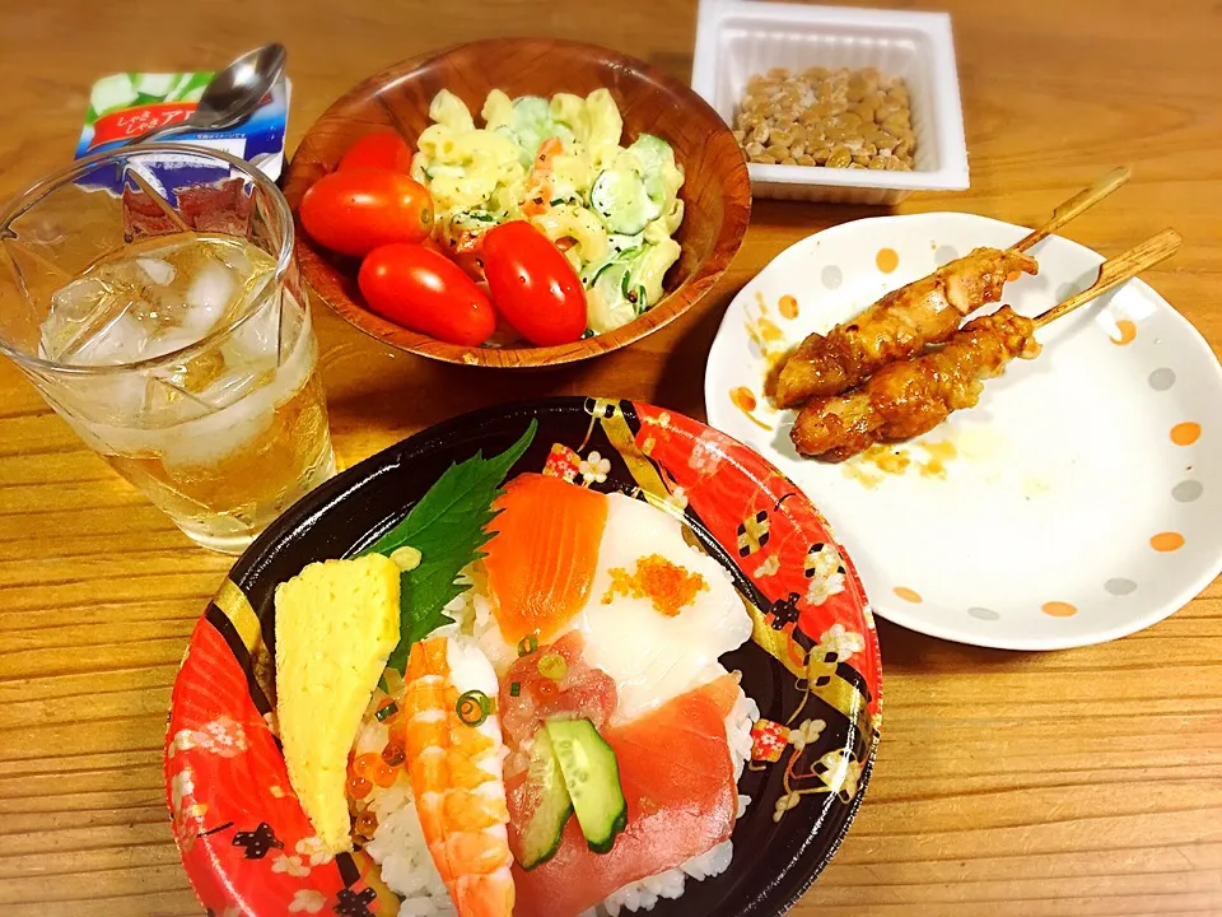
Q1. Give me a length estimate for the wooden bowl @ (536, 77). Use a full sentence.
A1. The length of the wooden bowl @ (536, 77) is about 14.2 cm.

Q2. When you look at this photo, can you tell me which of the two, the metal spoon @ (229, 93) or the grilled chicken skewer @ (946, 371), is positioned farther away from the camera that took it? Use a full sentence.
A2. Of the metal spoon @ (229, 93) and the grilled chicken skewer @ (946, 371), the more remote from the camera is the metal spoon.

Q3. What's the minimum gripper opening that fits around the salmon sashimi slice @ (542, 554)? Use a full sentence.
A3. Side to side, the width of the salmon sashimi slice @ (542, 554) is about 2.9 cm.

